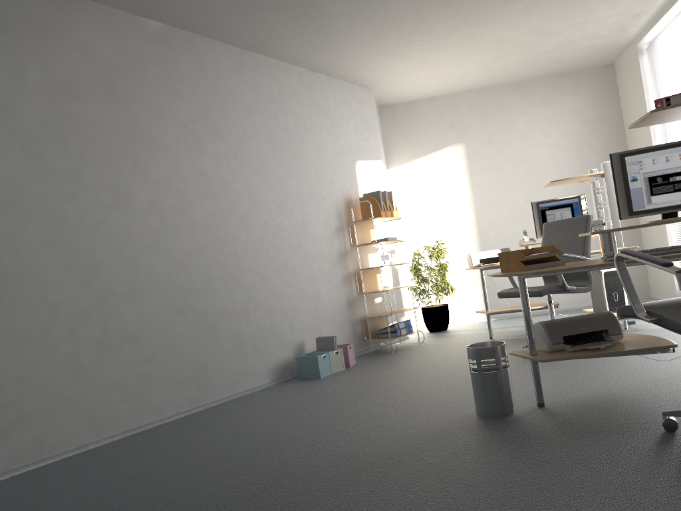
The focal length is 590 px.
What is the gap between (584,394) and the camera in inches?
130

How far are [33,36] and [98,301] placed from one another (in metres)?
1.74

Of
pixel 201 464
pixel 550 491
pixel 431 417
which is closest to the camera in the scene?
pixel 550 491

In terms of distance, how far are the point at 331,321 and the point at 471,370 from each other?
8.93 feet

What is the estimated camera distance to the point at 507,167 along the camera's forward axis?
758cm

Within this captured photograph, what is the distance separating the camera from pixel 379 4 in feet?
15.8

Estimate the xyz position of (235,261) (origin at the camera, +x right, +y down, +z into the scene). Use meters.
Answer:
(-0.87, 0.05, 4.90)

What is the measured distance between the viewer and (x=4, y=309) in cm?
339

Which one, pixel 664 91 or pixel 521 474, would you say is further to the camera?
pixel 664 91

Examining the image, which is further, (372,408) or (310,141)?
(310,141)

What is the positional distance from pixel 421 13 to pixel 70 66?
9.47 ft

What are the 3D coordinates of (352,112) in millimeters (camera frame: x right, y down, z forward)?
(139, -1619, 6664)

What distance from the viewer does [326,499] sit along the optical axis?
2.28 metres

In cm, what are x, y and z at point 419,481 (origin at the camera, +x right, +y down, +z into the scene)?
(31, 89, 233)

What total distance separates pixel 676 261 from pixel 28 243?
6.33m

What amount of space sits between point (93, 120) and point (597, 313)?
11.3 feet

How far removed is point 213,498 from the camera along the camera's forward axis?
2.47m

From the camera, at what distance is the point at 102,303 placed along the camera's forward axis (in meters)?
3.88

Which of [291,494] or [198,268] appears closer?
[291,494]

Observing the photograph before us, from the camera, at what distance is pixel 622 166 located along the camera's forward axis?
3262mm

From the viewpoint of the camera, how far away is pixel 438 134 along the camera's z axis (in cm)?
773

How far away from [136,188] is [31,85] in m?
0.92

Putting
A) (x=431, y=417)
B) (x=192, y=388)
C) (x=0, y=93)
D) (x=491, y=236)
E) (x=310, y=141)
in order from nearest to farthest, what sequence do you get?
(x=431, y=417) → (x=0, y=93) → (x=192, y=388) → (x=310, y=141) → (x=491, y=236)
